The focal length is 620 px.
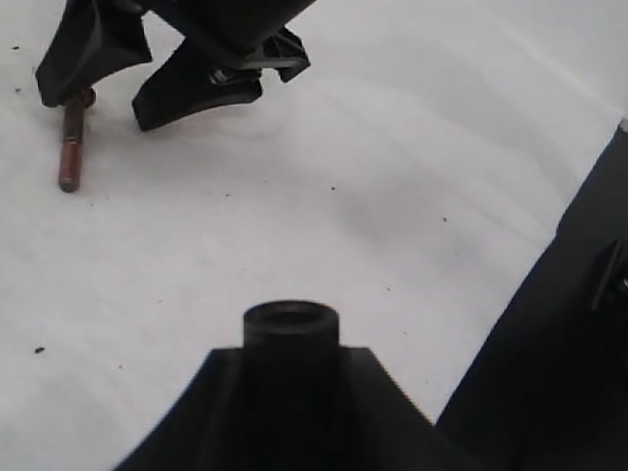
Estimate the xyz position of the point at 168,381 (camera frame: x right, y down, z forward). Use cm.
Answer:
(-5.9, 5.9, 25.2)

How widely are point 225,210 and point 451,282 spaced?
14.7 centimetres

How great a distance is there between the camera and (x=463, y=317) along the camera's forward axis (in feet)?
1.208

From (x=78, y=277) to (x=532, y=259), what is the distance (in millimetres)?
312

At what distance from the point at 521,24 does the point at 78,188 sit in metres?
0.636

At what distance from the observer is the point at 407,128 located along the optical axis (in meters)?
0.496

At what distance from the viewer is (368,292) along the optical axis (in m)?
0.345

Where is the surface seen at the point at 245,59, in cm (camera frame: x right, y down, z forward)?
(-3.1, -8.0, 28.2)

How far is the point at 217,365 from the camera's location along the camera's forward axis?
106 mm

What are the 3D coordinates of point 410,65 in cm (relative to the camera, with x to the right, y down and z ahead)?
(8.9, -15.8, 58.1)

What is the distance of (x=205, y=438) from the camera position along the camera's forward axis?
0.083 meters

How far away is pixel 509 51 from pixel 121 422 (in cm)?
65.0

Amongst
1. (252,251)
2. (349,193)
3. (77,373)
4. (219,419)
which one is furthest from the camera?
(349,193)

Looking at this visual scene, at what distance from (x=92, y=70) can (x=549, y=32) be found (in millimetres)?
634

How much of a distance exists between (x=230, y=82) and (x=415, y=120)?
0.770ft

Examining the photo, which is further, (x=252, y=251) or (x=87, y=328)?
(x=252, y=251)

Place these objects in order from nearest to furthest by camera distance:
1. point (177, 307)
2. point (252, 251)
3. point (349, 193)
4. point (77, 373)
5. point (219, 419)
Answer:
1. point (219, 419)
2. point (77, 373)
3. point (177, 307)
4. point (252, 251)
5. point (349, 193)

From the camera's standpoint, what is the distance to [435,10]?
715mm

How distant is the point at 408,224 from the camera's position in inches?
16.03

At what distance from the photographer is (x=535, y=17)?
754mm

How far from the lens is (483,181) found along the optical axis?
19.40 inches

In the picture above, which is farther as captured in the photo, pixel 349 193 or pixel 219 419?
pixel 349 193

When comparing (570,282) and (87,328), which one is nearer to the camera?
(87,328)
